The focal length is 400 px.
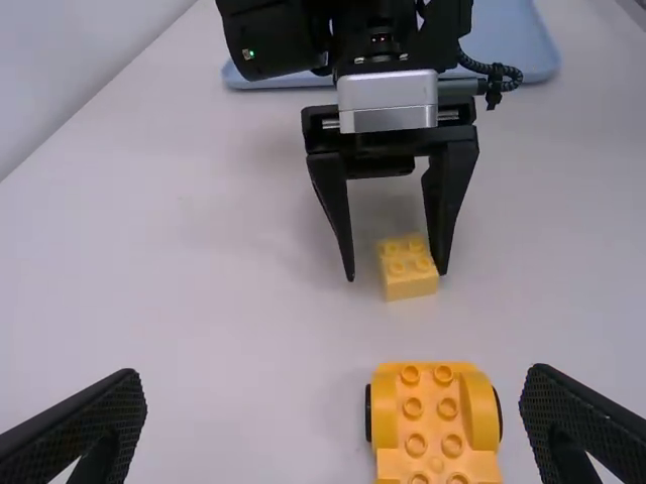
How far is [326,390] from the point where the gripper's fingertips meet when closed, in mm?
129

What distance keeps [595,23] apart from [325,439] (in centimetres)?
59.1

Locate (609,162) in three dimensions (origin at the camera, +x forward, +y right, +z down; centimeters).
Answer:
(31.8, 22.6, -6.8)

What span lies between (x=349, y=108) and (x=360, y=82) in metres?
0.011

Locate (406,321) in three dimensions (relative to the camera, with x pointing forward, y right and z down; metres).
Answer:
(0.239, 0.045, 0.046)

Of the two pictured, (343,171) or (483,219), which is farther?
(483,219)

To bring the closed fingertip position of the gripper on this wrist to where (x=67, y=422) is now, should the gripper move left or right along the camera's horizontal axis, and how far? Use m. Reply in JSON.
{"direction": "left", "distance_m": 0.047}

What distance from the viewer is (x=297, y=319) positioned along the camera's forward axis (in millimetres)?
248

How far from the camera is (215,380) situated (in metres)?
0.226

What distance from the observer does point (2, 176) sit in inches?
16.30

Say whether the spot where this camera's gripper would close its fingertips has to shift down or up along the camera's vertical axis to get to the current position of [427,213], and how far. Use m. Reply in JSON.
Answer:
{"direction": "up", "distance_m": 0.055}

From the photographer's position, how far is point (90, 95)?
20.62 inches

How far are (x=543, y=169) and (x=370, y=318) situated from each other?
0.652 feet

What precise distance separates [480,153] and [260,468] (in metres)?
0.292

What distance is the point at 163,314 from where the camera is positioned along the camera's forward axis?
0.856 feet

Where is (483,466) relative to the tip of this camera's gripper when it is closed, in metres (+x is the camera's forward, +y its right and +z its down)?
(0.069, 0.064, 0.058)

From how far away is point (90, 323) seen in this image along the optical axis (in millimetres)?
262

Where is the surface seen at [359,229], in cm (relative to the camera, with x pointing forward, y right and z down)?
(29.4, 2.1, -1.2)

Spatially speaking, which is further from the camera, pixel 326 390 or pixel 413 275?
pixel 413 275

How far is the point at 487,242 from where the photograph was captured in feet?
0.898

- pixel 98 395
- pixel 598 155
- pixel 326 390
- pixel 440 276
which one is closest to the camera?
pixel 98 395

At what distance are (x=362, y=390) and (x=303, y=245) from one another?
116 mm

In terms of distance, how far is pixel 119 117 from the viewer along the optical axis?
455 mm

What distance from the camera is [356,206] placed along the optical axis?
0.312 metres

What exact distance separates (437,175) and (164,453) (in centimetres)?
21.1

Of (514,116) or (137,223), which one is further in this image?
(514,116)

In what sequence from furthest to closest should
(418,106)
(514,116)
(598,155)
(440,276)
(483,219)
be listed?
(514,116)
(598,155)
(483,219)
(440,276)
(418,106)
